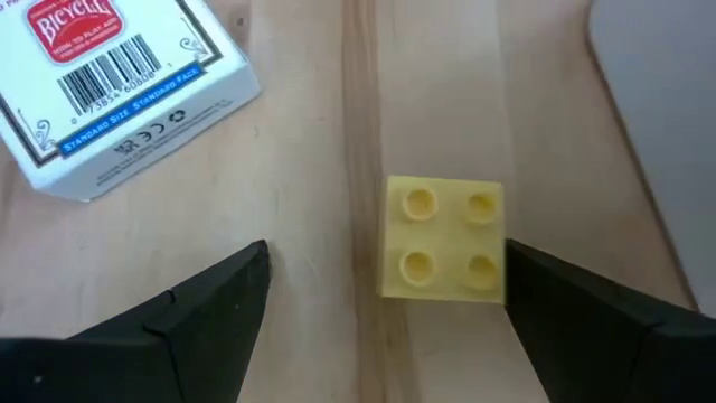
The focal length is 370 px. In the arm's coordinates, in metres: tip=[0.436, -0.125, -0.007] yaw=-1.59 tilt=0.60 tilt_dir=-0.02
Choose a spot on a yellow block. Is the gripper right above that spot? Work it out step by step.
Yellow block: pixel (441, 237)
Spot straight below the gripper: (391, 263)
Error right in the image ≈ 0.011 m
Error up in the image ≈ 0.004 m
Image right, in the arm's axes = (cos(yaw), sin(yaw)) = (cos(-1.59), sin(-1.59)) = (-0.019, -1.000)
Image up, in the arm's axes = (-sin(yaw), cos(yaw)) = (1.000, -0.019)
Move = error right * image right + error up * image up = 0.011 * (-0.019, -1.000) + 0.004 * (1.000, -0.019) = (0.004, -0.011) m
Goal = tip + move = (0.436, -0.125) + (0.004, -0.011) = (0.440, -0.136) m
Length of the move = sqrt(0.004^2 + (-0.011)^2) = 0.012 m
Lined up (within 0.02 m)? 0.012 < 0.02, so yes
